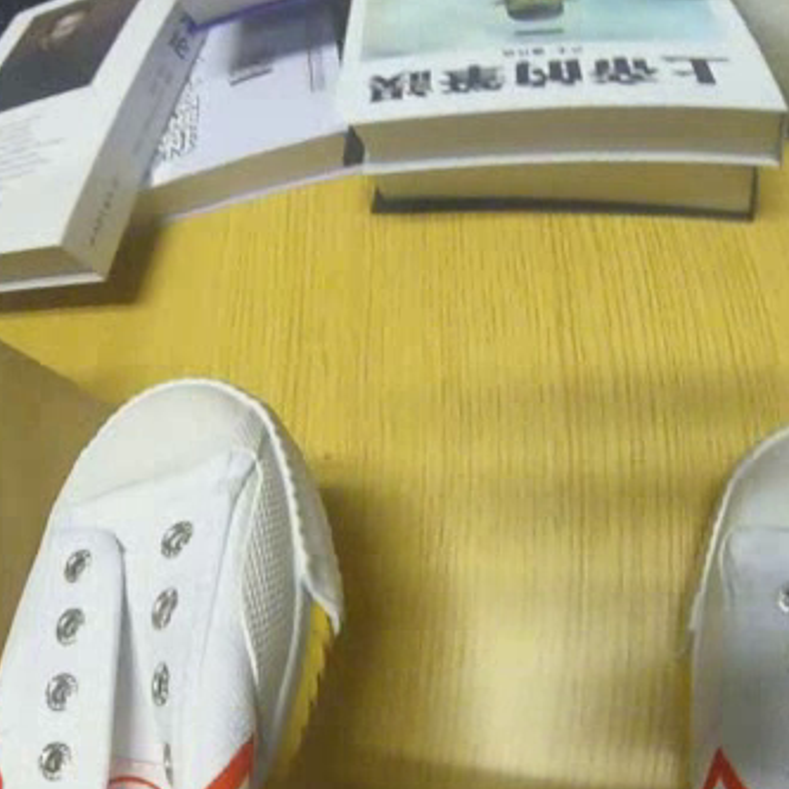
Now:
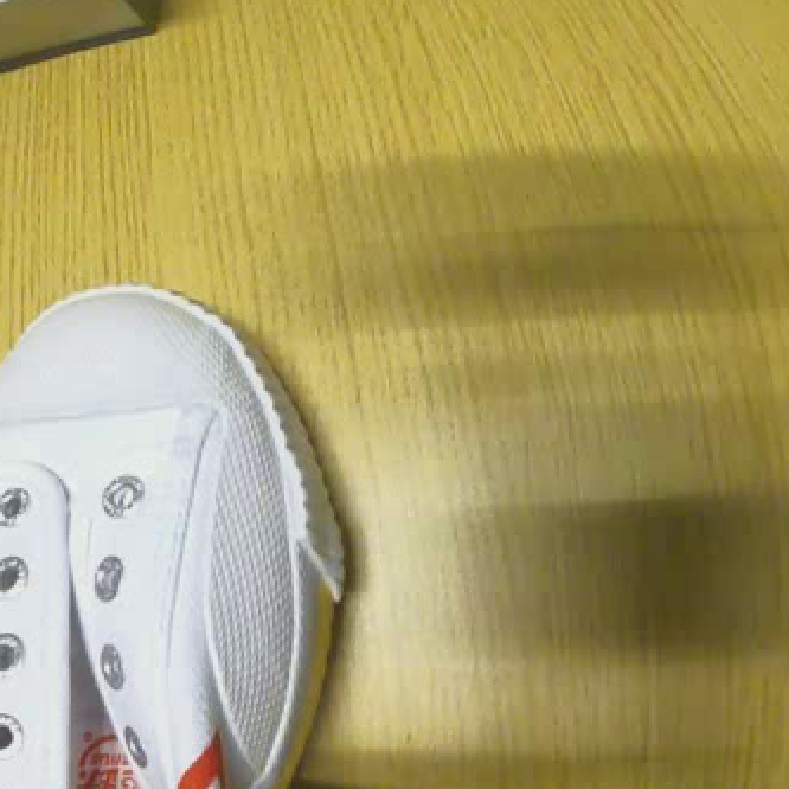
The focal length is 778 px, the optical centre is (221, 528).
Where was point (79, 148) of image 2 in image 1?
[704, 317]
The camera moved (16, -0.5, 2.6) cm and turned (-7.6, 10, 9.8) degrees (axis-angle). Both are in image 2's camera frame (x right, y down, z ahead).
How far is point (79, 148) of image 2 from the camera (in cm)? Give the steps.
In image 1: (704, 317)
Lens distortion: too large to triangulate
Estimated depth ~ 22.1 cm
